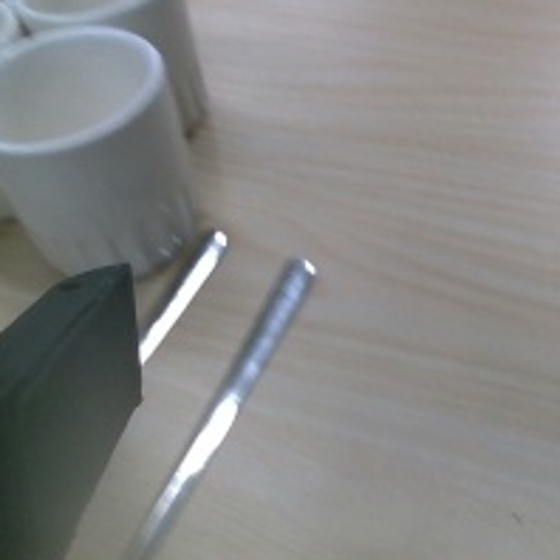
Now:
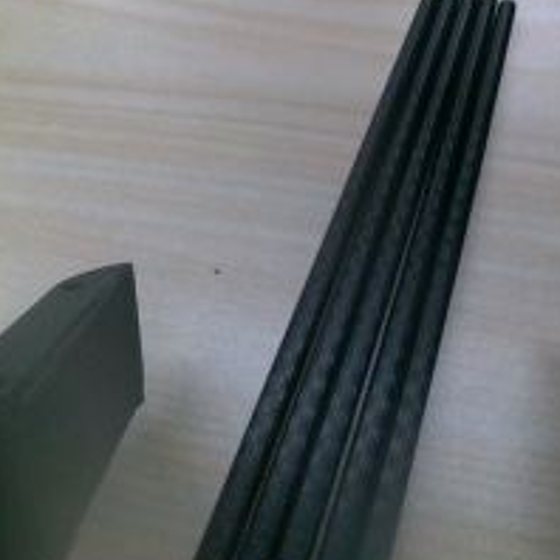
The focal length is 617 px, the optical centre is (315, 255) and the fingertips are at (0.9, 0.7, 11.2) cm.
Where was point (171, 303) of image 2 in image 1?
[484, 540]
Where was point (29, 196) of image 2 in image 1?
[368, 434]
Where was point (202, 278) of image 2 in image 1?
[506, 523]
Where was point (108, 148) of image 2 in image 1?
[423, 401]
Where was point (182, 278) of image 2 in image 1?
[489, 520]
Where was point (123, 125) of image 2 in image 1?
[431, 383]
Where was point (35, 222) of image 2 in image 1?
[376, 456]
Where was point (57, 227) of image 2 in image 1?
[392, 463]
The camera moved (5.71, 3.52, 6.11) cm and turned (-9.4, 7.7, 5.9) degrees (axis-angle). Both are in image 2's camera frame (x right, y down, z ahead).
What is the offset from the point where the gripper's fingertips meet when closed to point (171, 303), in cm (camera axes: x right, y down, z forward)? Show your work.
In image 1: (484, 540)
Lens distortion: small
With the camera's turn undone = (484, 540) rotated by (9.4, -7.7, -5.9) degrees = (412, 406)
Shift in x = 412 − 171 = 241 px
Pixels from centre = 412 − 315 = 97 px
Depth = (focal length × move right − pixels from centre × move ahead) / shift = (617 × 5.71 − 97 × 6.11) / 241 = (3523.07 − 592.67) / 241 = 2930.4 / 241 = 12.2 cm
Right of the camera = (x − centre x) × depth / focal length = (171 − 315) × 12.2 / 617 = -2.8 cm
Down from the camera = (y − centre y) × depth / focal length = (303 − 255) × 12.2 / 617 = 0.9 cm
Offset = (right, down, depth) − fingertips = (-2.8, 0.9, 12.2) − (0.9, 0.7, 11.2) = (-3.7, 0.2, 1.0) cm
Between the fingers? maybe
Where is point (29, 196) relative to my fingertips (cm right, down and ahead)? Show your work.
In image 1: (368, 434)
Lens distortion: small
With the camera's turn undone = (368, 434) rotated by (9.4, -7.7, -5.9) degrees = (297, 326)
Shift in x = 297 − 29 = 268 px
Pixels from centre = 297 − 315 = -18 px
Depth = (focal length × move right − pixels from centre × move ahead) / shift = (617 × 5.71 − (-18) × 6.11) / 268 = (3523.07 − (-109.98)) / 268 = 3633.05 / 268 = 13.6 cm
Right of the camera = (x − centre x) × depth / focal length = (29 − 315) × 13.6 / 617 = -6.3 cm
Down from the camera = (y − centre y) × depth / focal length = (196 − 255) × 13.6 / 617 = -1.3 cm
Offset = (right, down, depth) − fingertips = (-6.3, -1.3, 13.6) − (0.9, 0.7, 11.2) = (-7.2, -2.0, 2.4) cm
Between the fingers? no
